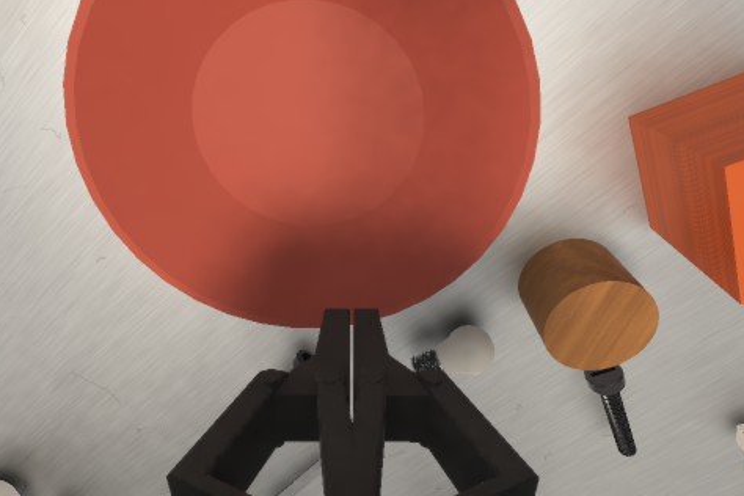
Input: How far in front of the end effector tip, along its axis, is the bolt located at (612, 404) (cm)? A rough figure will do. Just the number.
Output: 3
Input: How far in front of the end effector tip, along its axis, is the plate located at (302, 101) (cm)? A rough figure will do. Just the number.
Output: 4
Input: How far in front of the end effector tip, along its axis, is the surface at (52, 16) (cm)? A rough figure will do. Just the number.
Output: 5
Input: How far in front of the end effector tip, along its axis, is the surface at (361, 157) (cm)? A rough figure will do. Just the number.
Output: 4
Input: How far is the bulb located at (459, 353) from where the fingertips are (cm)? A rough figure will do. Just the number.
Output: 6
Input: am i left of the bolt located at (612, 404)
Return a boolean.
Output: true
